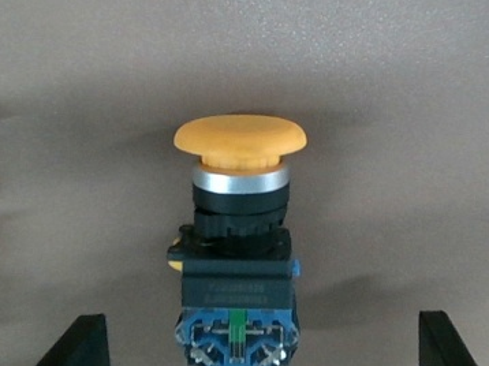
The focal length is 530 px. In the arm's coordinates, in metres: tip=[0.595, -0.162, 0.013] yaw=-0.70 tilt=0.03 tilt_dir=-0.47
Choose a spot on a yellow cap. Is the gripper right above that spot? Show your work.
Yellow cap: pixel (232, 142)
Going straight down, the gripper lands at: (263, 322)
Offset right in the image ~ -0.008 m
Offset up in the image ~ 0.056 m
Image right, in the arm's axes = (cos(yaw), sin(yaw)) = (cos(-0.70), sin(-0.70)) = (0.765, -0.644)
Image up, in the arm's axes = (-sin(yaw), cos(yaw)) = (0.644, 0.765)
Move = offset right * image right + offset up * image up = -0.008 * (0.765, -0.644) + 0.056 * (0.644, 0.765) = (0.030, 0.048) m
New position = tip + move = (0.595, -0.162) + (0.030, 0.048) = (0.625, -0.114) m
Length of the move = sqrt(0.030**2 + 0.048**2) = 0.057 m
Lined up (within 0.02 m)? 0.057 >= 0.02, so no
